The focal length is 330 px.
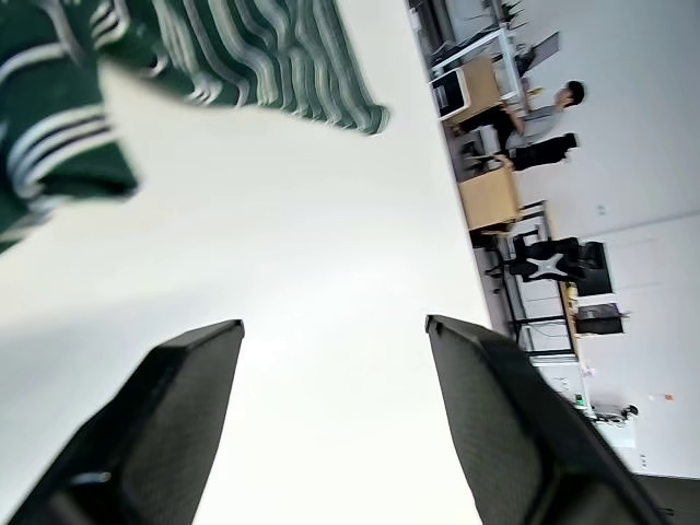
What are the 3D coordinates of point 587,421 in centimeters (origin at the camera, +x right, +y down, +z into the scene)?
(4.1, 2.3, 5.6)

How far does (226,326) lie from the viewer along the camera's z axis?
94 mm

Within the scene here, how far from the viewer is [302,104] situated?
22.3 cm

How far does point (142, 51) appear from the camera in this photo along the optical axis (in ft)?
0.43

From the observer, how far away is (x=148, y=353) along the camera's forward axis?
0.07 meters

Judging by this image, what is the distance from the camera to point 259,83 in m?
0.19

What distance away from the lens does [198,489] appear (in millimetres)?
75

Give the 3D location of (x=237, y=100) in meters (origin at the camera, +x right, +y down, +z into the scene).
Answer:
(-0.057, -0.098, 0.174)

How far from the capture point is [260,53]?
0.19 metres

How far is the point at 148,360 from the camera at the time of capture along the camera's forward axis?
0.07 metres

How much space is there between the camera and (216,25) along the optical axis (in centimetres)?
16.7

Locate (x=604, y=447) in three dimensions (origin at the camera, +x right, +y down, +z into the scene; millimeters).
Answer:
(41, 25, 52)
